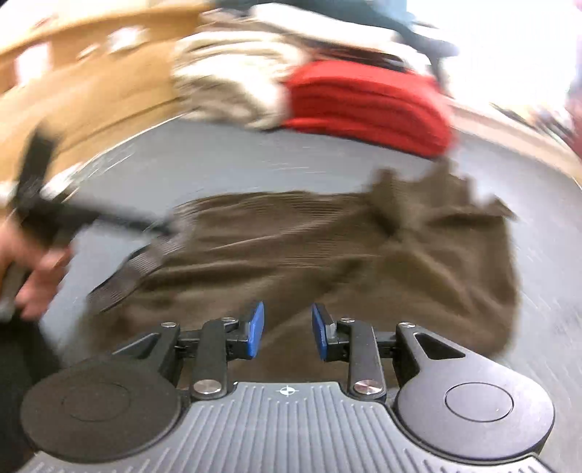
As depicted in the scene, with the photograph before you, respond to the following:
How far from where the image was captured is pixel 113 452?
0.033 m

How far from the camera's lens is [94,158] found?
0.940 m

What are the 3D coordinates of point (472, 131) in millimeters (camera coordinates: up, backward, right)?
(594, -1111, 974)

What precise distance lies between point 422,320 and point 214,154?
76.4cm

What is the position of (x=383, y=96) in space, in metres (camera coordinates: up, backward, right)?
(0.470, -0.751, 0.310)

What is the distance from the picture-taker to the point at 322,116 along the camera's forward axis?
0.917 m

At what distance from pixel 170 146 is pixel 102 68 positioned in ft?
1.660

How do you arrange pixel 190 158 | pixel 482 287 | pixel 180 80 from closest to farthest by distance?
pixel 482 287 → pixel 190 158 → pixel 180 80

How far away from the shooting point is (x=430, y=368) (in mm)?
62

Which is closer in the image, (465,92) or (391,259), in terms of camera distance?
(391,259)

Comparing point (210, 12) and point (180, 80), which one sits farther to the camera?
point (180, 80)

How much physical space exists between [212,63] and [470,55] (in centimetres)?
147.2

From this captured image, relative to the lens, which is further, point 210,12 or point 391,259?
point 210,12

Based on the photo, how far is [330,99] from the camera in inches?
33.25

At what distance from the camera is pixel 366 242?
49.3 cm

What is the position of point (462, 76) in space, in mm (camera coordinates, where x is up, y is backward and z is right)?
(883, -1024, 923)

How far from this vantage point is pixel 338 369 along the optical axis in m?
0.301

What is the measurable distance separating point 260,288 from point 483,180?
2.527ft

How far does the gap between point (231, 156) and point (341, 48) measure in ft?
1.905

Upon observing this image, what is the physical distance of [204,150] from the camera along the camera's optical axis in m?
0.875

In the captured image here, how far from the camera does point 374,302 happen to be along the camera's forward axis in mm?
381

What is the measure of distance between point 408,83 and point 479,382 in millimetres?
945

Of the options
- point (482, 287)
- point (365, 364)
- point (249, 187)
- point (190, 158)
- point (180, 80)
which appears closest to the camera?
point (365, 364)
